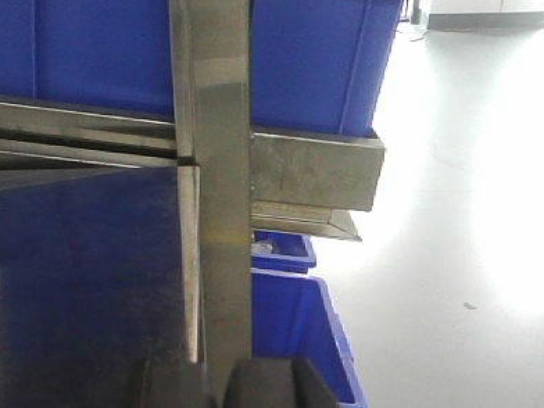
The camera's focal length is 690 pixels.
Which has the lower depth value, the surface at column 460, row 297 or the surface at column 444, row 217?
surface at column 460, row 297

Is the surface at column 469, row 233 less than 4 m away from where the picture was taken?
Yes.

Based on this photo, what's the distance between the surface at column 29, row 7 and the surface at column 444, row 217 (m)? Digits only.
1.954

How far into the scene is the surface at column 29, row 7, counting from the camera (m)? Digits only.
0.597

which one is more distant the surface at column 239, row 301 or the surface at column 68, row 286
surface at column 239, row 301

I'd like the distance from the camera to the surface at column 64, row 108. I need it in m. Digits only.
0.615

